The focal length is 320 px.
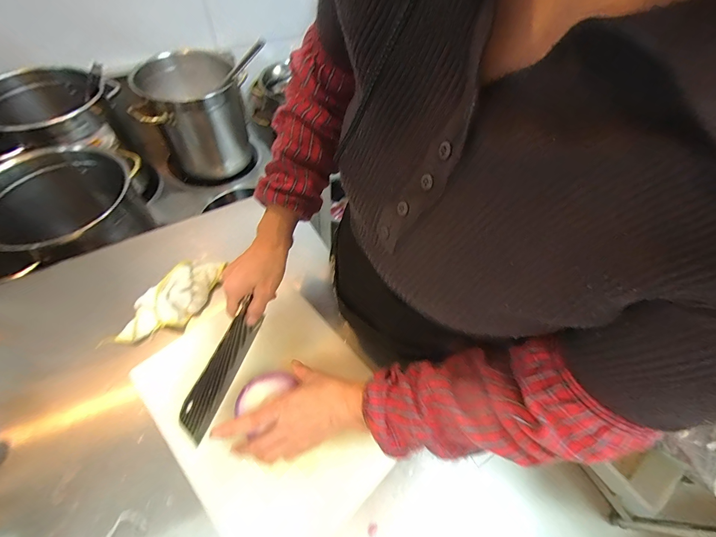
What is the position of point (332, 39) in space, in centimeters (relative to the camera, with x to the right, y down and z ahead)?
(-2.5, -22.7, 31.3)

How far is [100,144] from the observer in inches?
35.01

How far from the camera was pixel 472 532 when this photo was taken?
4.070ft

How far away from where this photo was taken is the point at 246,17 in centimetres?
116.4

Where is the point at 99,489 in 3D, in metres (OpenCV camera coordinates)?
(-0.354, 0.302, 0.433)

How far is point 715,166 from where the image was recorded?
113 millimetres

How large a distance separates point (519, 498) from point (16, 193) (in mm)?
1901

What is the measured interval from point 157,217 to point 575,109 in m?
1.269

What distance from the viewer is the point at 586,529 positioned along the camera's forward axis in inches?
45.00

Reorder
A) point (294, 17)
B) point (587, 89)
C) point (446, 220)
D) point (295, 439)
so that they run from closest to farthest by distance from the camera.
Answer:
point (587, 89), point (446, 220), point (295, 439), point (294, 17)

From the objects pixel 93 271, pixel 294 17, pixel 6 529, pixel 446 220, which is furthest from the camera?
pixel 294 17

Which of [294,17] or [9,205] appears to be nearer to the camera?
[9,205]

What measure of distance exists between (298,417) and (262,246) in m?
0.217

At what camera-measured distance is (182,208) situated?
1.235 m

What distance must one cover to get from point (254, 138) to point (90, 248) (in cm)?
73.9

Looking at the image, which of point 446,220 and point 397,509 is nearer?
point 446,220

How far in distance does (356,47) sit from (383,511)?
151.5 cm

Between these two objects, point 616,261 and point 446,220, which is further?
point 446,220

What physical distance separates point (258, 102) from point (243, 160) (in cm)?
34.7

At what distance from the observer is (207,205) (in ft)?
3.560

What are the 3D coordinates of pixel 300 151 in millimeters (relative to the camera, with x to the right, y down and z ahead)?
(-72, -146, 395)

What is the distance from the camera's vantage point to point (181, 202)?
1.228m

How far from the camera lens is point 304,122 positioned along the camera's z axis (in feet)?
1.277
